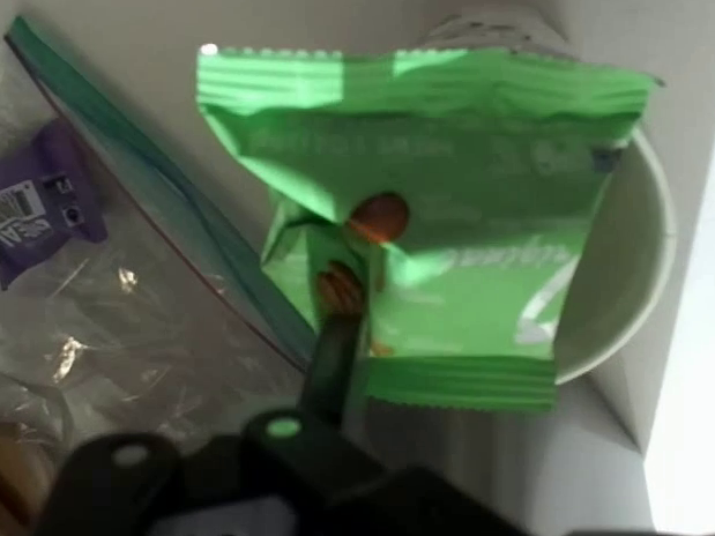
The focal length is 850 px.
Seen from the camera, of the purple candy at pixel (34, 207) and the green snack packet at pixel (483, 291) the further one is the purple candy.
The photo places the spot at pixel (150, 292) at a depth of 13.8 inches.
The depth at the spot at pixel (594, 419) is 13.2 inches.
Comparing the spot at pixel (663, 305) with the spot at pixel (603, 334), the object at greater depth is the spot at pixel (663, 305).
Along the camera's viewing axis, the spot at pixel (202, 213) is 13.3 inches out.
